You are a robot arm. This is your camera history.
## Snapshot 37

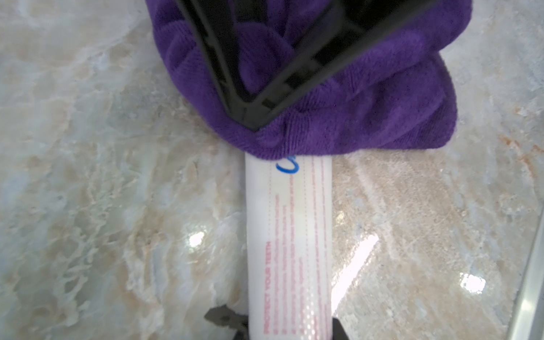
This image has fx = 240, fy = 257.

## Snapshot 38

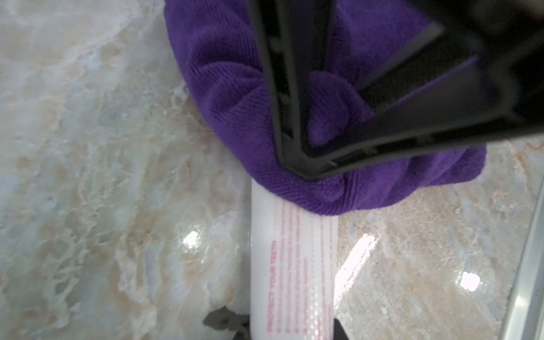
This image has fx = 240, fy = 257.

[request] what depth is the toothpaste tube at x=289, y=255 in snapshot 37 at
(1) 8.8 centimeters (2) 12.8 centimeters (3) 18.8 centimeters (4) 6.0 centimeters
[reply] 1
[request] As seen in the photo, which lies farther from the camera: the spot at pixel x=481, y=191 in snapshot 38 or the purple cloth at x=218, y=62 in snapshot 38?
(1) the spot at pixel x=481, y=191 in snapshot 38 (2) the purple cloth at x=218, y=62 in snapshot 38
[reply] 1
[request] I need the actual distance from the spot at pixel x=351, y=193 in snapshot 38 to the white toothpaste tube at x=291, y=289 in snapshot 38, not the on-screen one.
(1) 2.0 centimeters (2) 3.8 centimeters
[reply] 2
